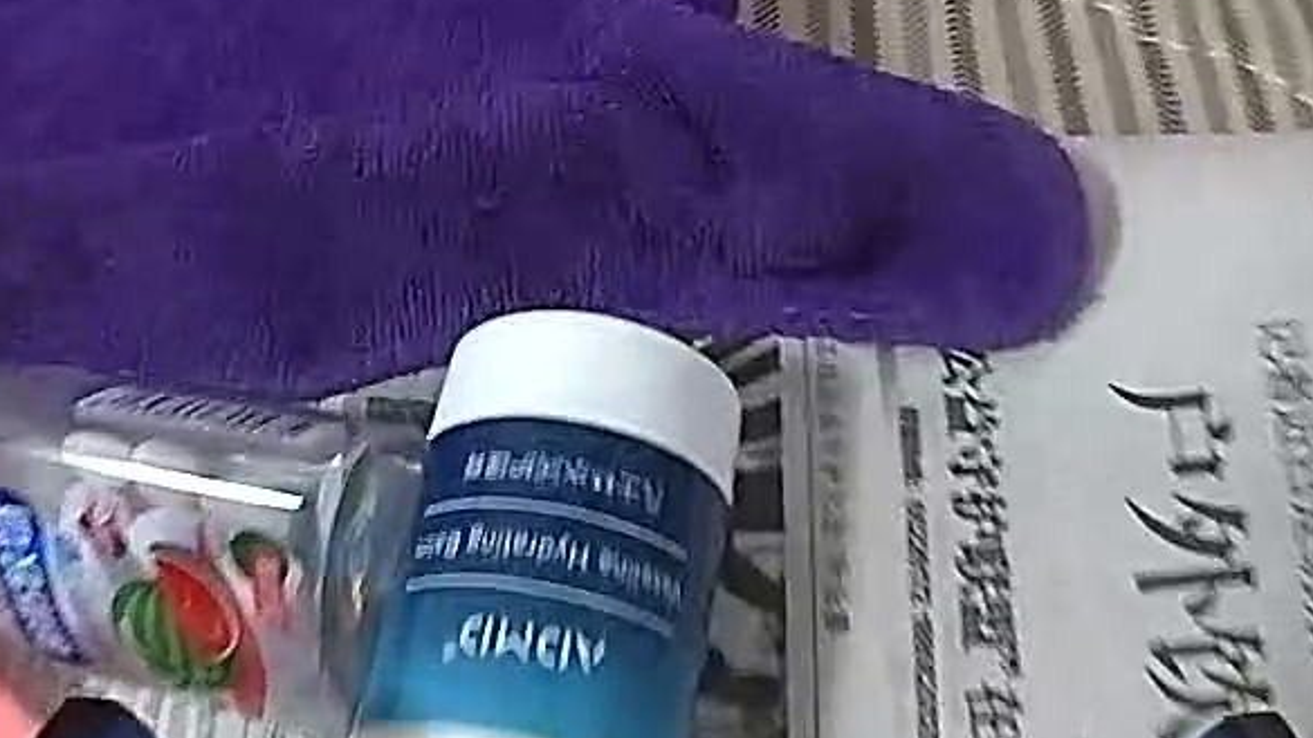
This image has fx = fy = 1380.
Operator: Using the camera axes x right, y down, z forward, what are the x, y, z coordinates of the blue label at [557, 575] in centimetres?
Robot: (-1.1, 2.3, 13.5)
